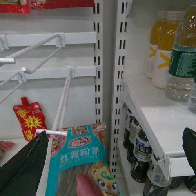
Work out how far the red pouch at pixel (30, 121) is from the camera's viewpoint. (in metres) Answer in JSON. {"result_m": 0.568}
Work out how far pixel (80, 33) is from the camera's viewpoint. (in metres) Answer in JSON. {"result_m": 0.444}
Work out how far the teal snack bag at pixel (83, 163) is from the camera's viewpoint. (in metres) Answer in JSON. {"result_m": 0.459}
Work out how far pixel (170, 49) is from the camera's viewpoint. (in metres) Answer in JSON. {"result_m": 0.382}
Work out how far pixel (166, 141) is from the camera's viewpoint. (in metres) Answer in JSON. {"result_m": 0.269}
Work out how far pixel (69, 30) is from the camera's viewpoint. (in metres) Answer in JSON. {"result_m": 0.456}
